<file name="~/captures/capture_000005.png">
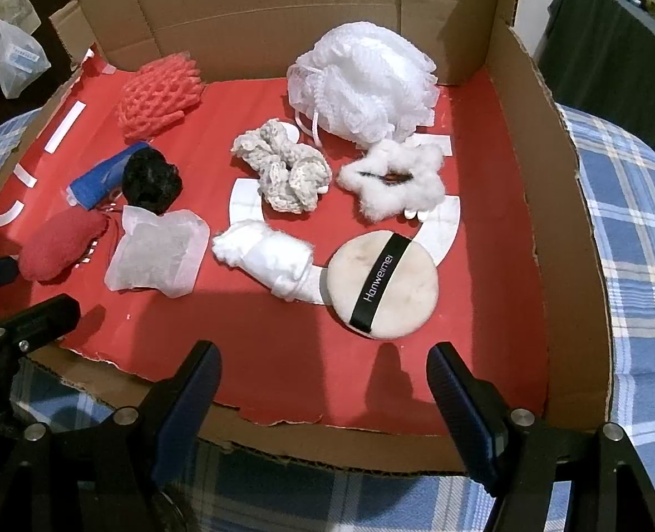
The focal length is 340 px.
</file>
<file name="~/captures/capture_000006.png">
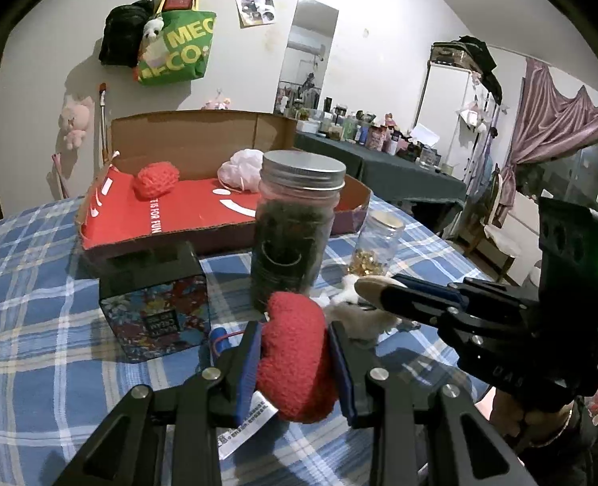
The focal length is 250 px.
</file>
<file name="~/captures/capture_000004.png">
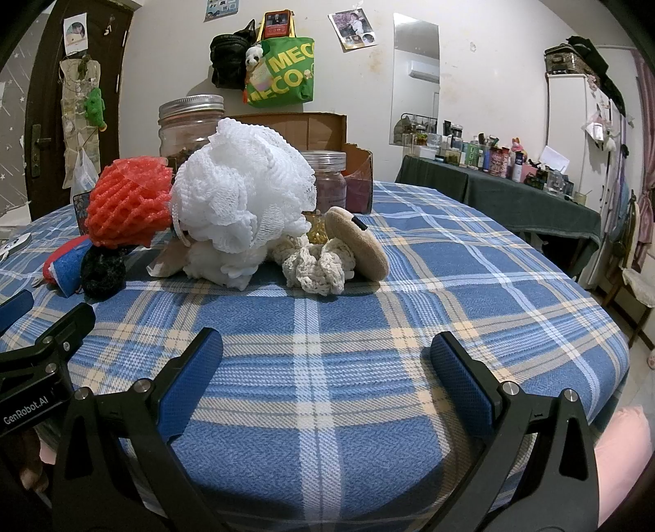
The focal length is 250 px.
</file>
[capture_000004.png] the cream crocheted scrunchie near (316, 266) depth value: 14.0 cm.
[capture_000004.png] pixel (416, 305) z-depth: 13.9 cm.
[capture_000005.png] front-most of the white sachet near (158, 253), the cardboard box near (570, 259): The cardboard box.
